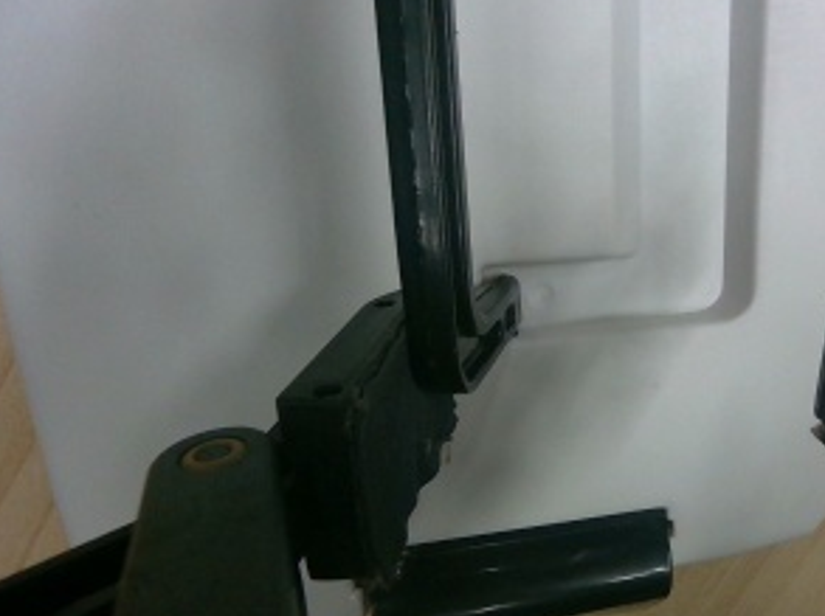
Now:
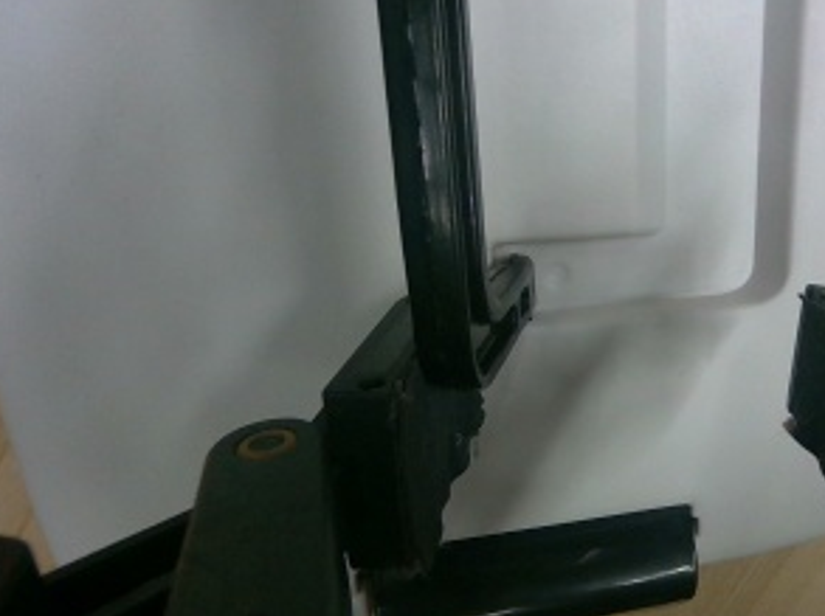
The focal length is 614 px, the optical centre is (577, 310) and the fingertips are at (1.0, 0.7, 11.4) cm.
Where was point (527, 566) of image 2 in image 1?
[512, 564]
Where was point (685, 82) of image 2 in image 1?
[657, 100]
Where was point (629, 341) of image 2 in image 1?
[608, 355]
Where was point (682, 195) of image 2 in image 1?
[656, 220]
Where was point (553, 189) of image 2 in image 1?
[536, 215]
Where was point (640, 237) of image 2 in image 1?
[617, 259]
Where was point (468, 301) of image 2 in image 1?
[457, 317]
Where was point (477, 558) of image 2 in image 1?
[458, 558]
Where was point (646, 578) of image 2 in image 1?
[623, 574]
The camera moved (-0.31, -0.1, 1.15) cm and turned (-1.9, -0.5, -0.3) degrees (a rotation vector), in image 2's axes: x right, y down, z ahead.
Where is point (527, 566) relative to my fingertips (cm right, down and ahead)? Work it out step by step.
Same point in image 1: (512, 564)
Lens distortion: small
With the camera's turn undone = (512, 564) rotated by (1.9, 0.5, 0.3) degrees = (517, 540)
Shift in y = 540 − 566 = -26 px
Pixels from centre = 540 − 310 = 230 px
Depth = (focal length × move down − pixels from centre × move ahead) / shift = (614 × (-0.1) − 230 × 1.15) / (-26) = (-61.4 − 264.5) / (-26) = -325.9 / (-26) = 12.5 cm
Right of the camera = (x − centre x) × depth / focal length = (527 − 577) × 12.5 / 614 = -1.0 cm
Down from the camera = (y − centre y) × depth / focal length = (566 − 310) × 12.5 / 614 = 5.2 cm
From the fingertips = (right, down, depth) − fingertips = (-1.0, 5.2, 12.5) − (1.0, 0.7, 11.4) = (-2.0, 4.5, 1.1) cm
Is that point where the fingertips would close? no
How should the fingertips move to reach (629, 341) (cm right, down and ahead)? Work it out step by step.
Same point in image 1: (608, 355)
Lens distortion: small
With the camera's turn undone = (608, 355) rotated by (1.9, 0.5, 0.3) degrees = (613, 335)
Shift in x = 613 − 629 = -16 px
Pixels from centre = 613 − 577 = 36 px
Depth = (focal length × move right − pixels from centre × move ahead) / shift = (614 × (-0.31) − 36 × 1.15) / (-16) = (-190.34 − 41.4) / (-16) = -231.74 / (-16) = 14.5 cm
Right of the camera = (x − centre x) × depth / focal length = (629 − 577) × 14.5 / 614 = 1.2 cm
Down from the camera = (y − centre y) × depth / focal length = (341 − 310) × 14.5 / 614 = 0.7 cm
From the fingertips = (right, down, depth) − fingertips = (1.2, 0.7, 14.5) − (1.0, 0.7, 11.4) = (0.2, 0.0, 3.1) cm
Is that point where the fingertips would close? no
